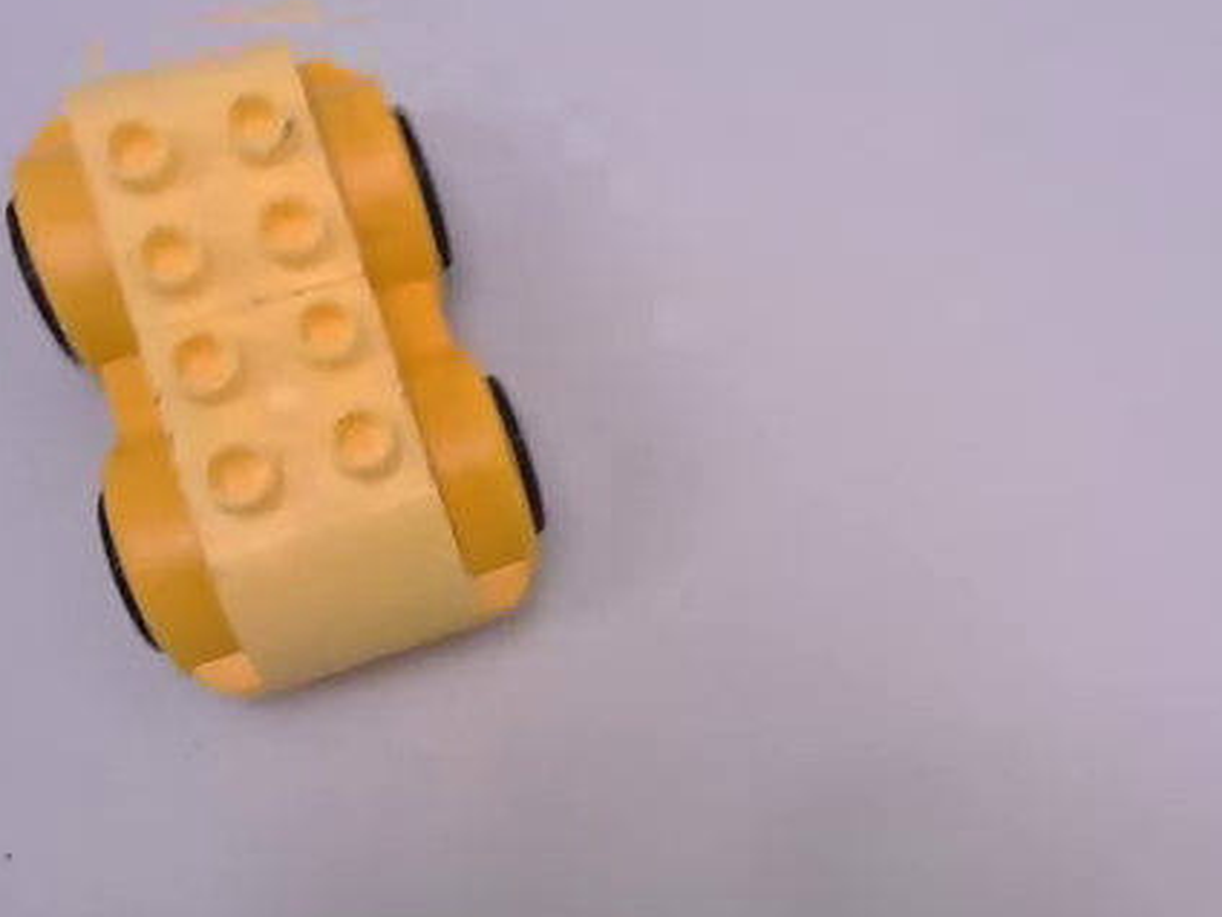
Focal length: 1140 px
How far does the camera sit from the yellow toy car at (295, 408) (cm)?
15.1 cm
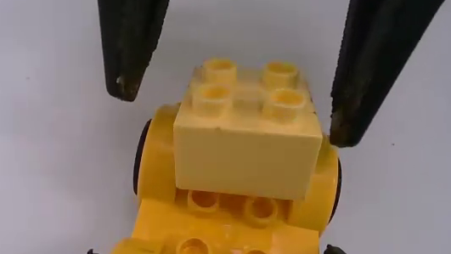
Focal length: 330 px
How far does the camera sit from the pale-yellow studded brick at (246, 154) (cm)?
7.8 cm
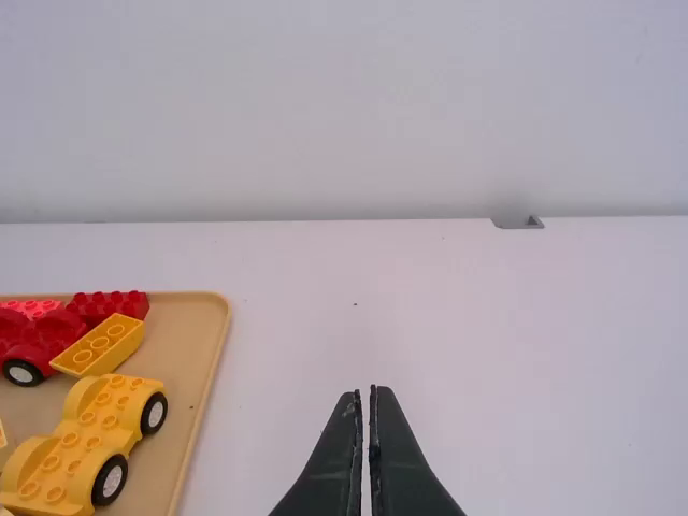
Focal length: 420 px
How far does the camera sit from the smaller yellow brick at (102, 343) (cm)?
33.3 cm
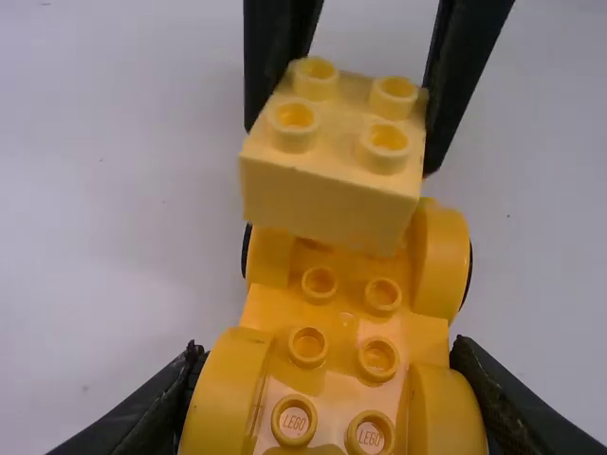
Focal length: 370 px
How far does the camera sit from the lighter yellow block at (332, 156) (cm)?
6.8 cm
